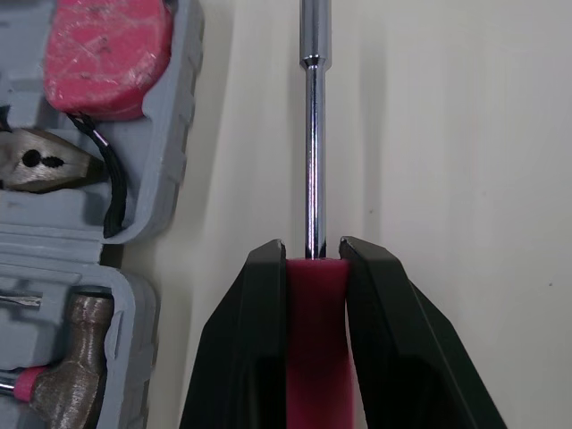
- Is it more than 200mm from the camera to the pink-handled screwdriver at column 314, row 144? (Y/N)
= N
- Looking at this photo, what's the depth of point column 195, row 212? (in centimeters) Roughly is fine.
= 14
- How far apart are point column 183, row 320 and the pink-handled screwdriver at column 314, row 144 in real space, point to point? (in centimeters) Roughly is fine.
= 8
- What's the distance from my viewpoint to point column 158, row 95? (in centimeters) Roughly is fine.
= 14
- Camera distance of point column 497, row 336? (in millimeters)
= 113
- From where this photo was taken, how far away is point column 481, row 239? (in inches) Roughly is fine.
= 5
